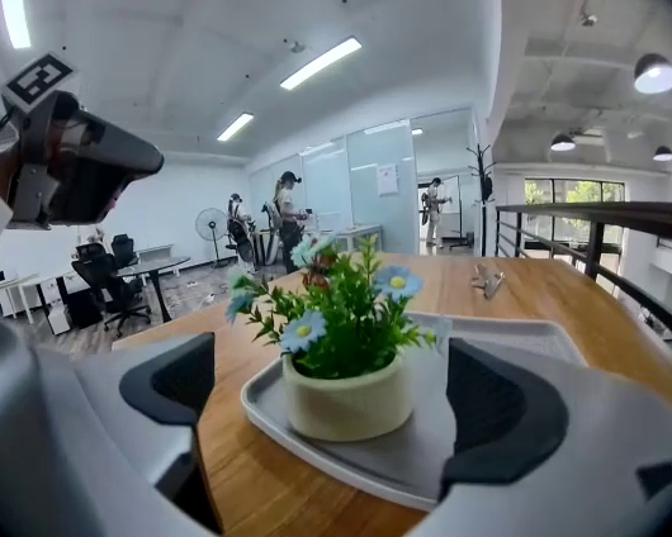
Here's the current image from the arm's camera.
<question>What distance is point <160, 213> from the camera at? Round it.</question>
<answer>Roughly 3.5 m</answer>
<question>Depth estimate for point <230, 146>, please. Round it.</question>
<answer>Roughly 4.1 m</answer>
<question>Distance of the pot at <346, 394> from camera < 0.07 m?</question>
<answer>No</answer>
